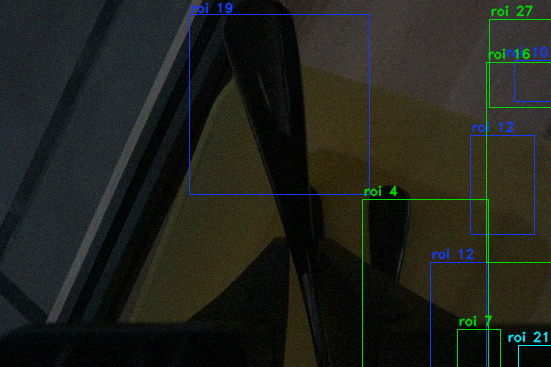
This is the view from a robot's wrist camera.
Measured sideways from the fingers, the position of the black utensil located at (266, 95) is 1 centimeter to the left.
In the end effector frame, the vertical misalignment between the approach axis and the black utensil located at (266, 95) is 5 centimeters up.
